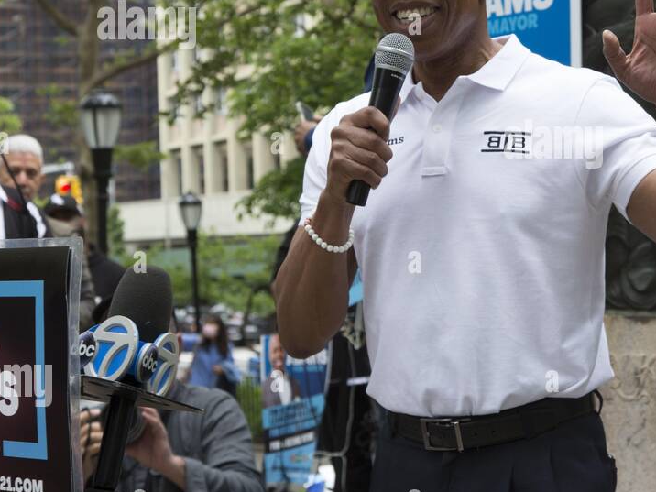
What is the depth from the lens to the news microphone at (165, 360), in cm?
333.4
